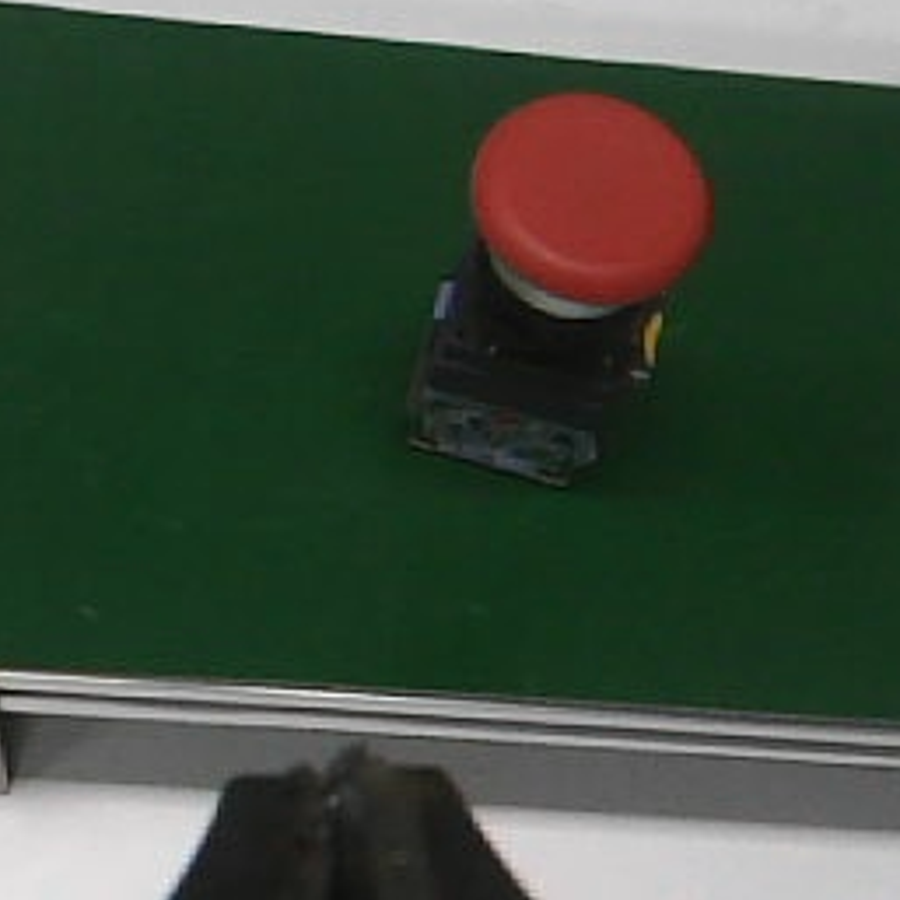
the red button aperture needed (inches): 1.4
